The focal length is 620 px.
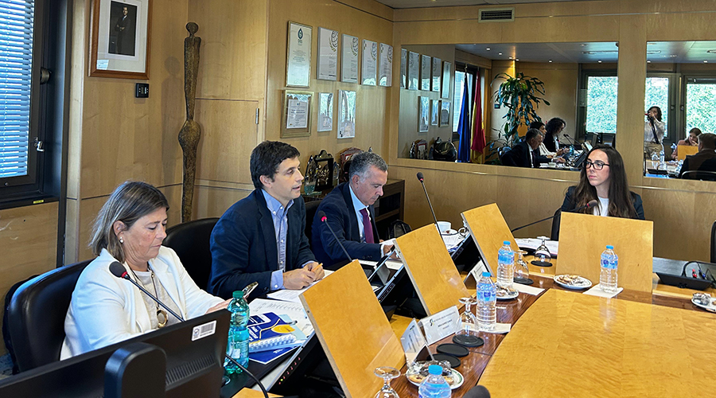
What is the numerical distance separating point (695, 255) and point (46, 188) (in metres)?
4.74

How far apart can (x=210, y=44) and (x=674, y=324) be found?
3.26m

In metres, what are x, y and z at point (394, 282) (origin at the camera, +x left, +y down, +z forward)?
(-0.12, 0.27, 2.05)

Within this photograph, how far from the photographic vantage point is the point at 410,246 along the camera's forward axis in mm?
2115

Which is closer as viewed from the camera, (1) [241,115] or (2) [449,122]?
(1) [241,115]

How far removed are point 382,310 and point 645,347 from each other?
2.94 ft

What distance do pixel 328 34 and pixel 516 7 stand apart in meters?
1.83

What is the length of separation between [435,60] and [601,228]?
11.4 feet

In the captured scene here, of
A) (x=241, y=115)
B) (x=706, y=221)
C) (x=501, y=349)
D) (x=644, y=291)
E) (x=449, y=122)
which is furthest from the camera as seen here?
(x=449, y=122)

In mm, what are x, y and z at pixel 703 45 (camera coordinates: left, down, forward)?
(-2691, -1192, 4852)

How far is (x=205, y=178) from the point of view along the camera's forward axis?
14.2 feet

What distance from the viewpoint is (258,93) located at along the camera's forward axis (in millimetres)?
4105

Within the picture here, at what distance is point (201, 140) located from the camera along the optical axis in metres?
4.29

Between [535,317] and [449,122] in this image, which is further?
[449,122]

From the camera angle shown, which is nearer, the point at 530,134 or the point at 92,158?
the point at 92,158

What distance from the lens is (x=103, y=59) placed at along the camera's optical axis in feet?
11.5

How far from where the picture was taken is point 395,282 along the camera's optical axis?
2.06 meters

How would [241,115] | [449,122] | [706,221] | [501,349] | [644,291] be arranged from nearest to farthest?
[501,349]
[644,291]
[241,115]
[706,221]
[449,122]

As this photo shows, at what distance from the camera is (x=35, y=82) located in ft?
10.9

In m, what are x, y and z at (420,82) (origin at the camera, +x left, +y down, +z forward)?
(-0.60, -1.13, 6.04)

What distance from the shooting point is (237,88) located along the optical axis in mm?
4152

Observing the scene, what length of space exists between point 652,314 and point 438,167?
12.4ft

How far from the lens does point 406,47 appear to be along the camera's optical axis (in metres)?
5.98
